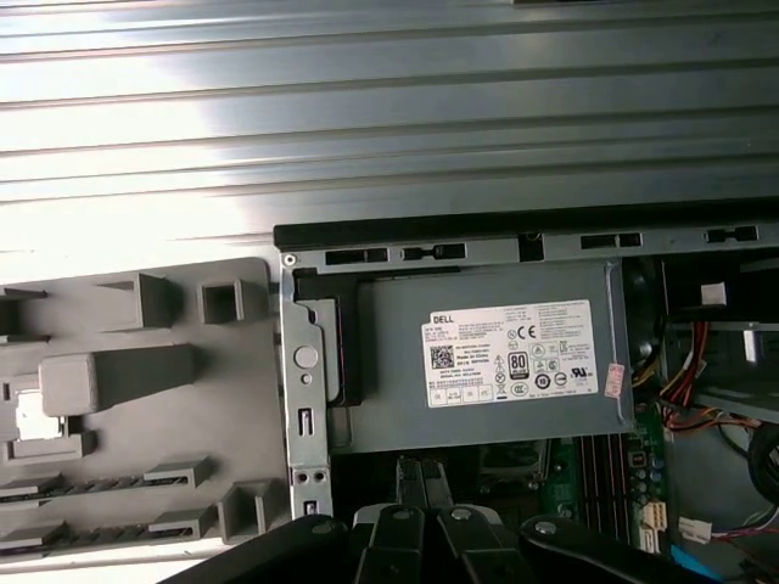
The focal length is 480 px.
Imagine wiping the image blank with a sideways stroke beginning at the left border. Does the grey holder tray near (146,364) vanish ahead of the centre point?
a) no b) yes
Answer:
b) yes
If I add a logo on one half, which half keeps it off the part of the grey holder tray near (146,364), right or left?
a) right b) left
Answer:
a) right
